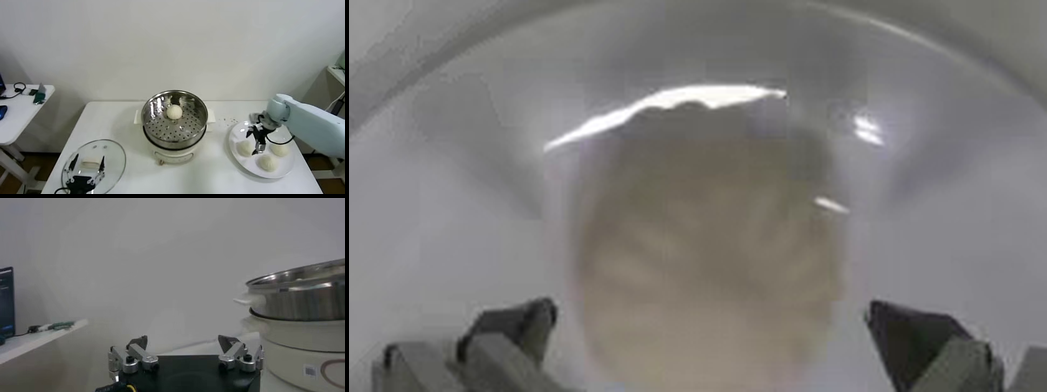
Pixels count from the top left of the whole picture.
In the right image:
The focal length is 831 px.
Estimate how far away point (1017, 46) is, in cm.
26.9
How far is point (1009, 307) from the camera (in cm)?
26.1
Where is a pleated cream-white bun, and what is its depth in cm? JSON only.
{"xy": [709, 248], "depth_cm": 25.8}
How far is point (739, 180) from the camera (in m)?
0.257
